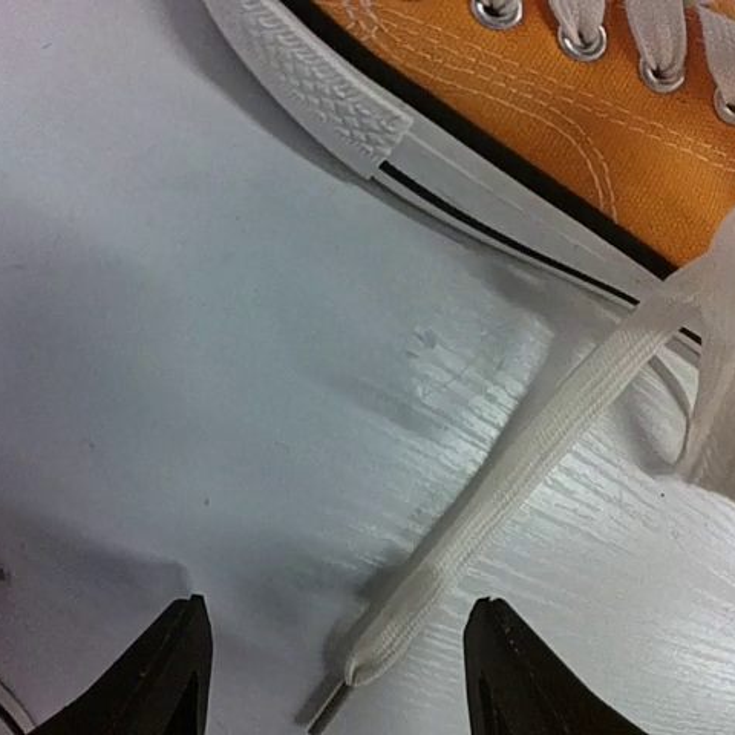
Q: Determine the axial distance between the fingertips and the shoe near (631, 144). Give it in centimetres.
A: 3.0 centimetres along the approach axis.
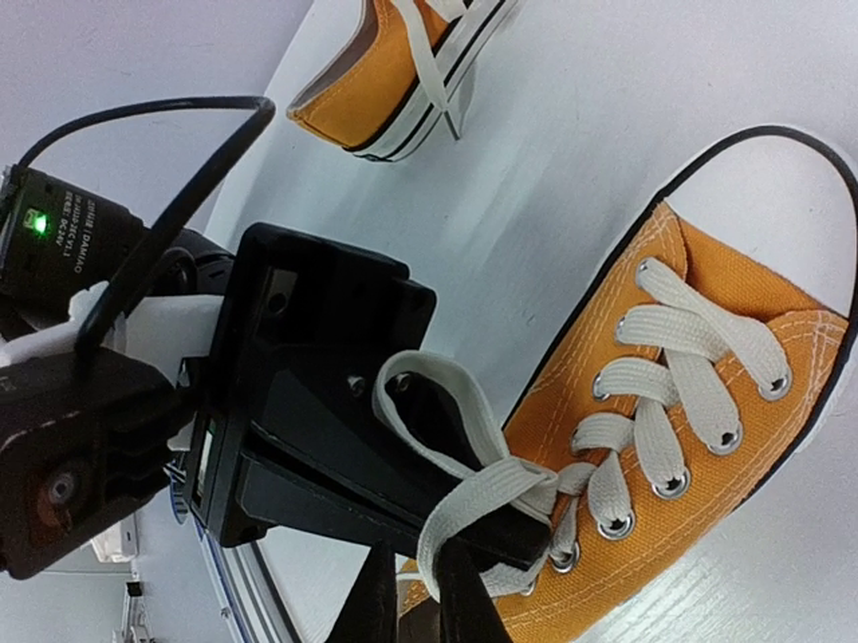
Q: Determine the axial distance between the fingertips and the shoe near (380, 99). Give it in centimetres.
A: 20.7 centimetres along the approach axis.
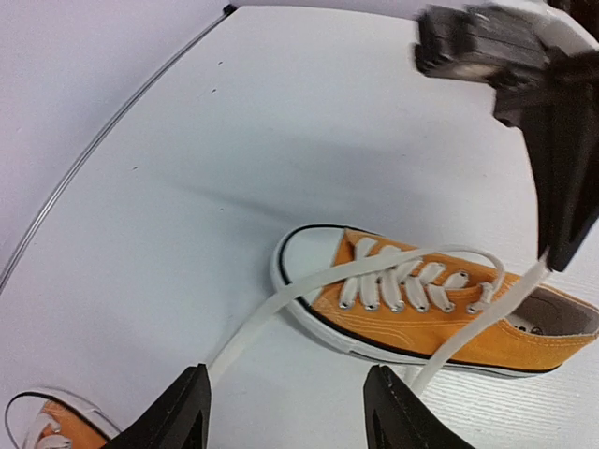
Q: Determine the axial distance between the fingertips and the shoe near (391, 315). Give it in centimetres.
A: 8.7 centimetres along the approach axis.
